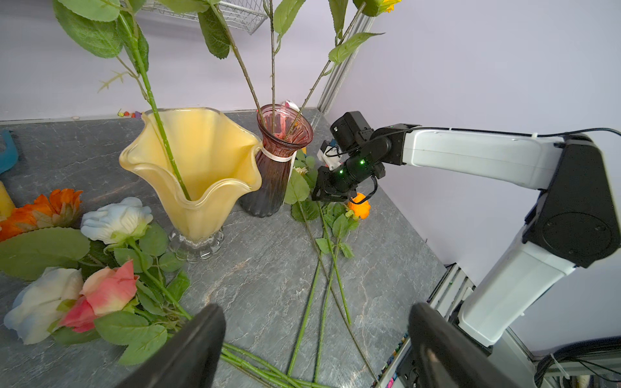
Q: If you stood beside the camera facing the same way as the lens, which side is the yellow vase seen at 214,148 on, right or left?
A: left
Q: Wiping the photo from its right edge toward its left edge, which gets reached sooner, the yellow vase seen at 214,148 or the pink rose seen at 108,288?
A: the yellow vase
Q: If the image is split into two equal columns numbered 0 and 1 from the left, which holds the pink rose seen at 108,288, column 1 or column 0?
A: column 0
